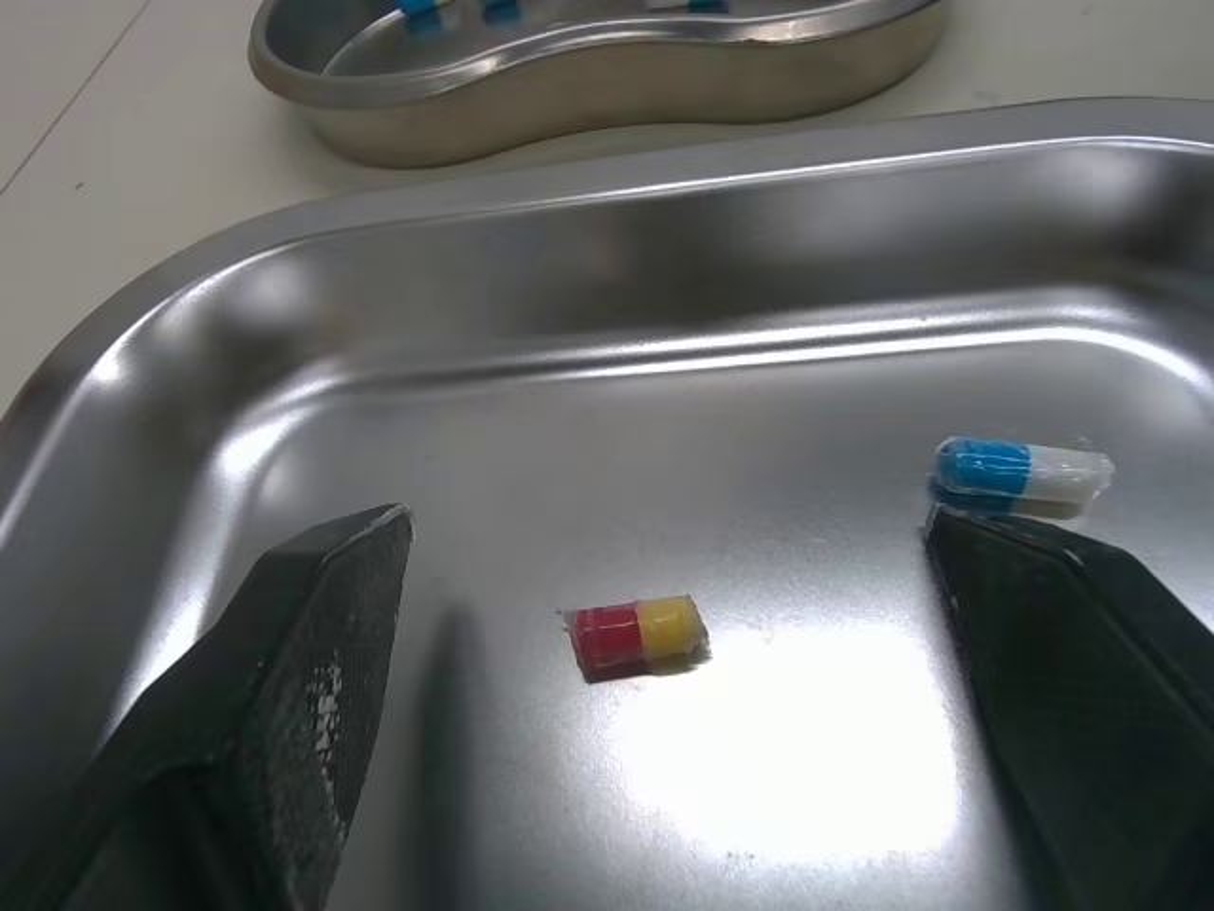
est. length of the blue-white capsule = 0.9 in
